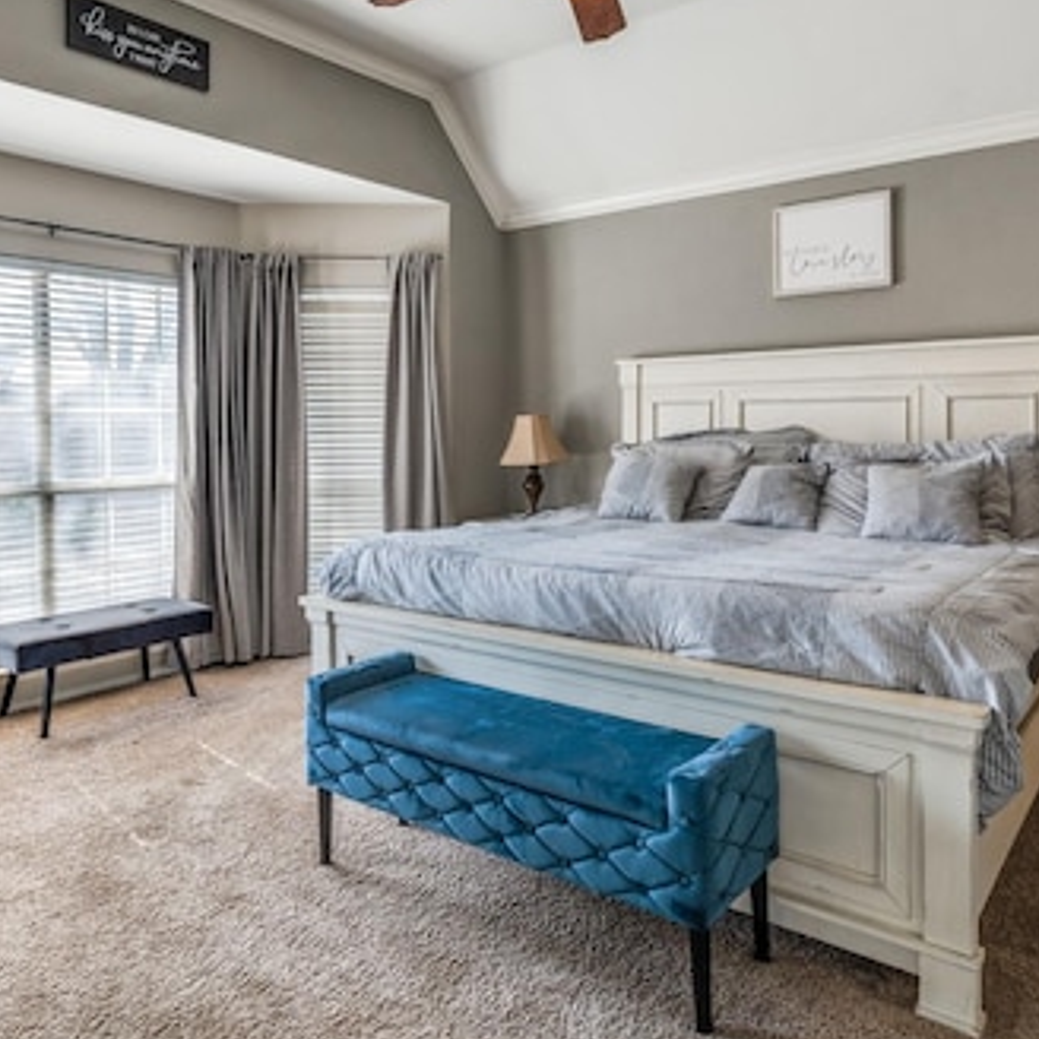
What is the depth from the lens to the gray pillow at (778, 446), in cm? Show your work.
Opposite edges: (748, 446), (821, 438)
True size across the line of sight ≈ 33.4 cm
Size in the image = √((821 − 748)² + (446 − 438)²) = 73 px
Focal length ≈ 880 px
Depth = focal length × true size ÷ size in the image = 880 × 33.4 ÷ 73 = 402.6 cm
